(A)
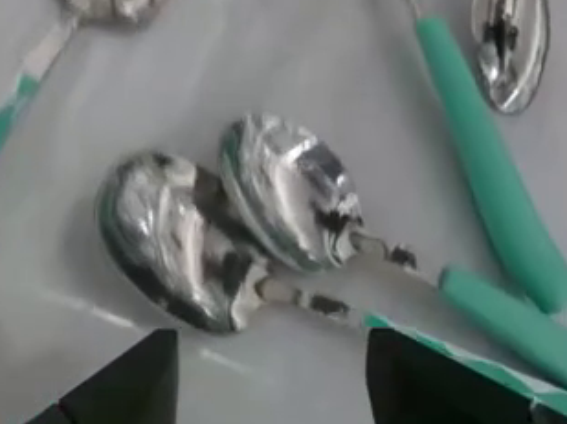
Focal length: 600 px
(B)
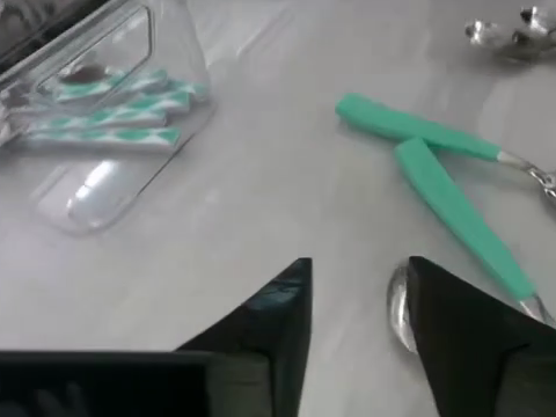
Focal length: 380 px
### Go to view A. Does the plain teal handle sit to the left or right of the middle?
Right.

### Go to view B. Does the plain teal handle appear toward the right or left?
Right.

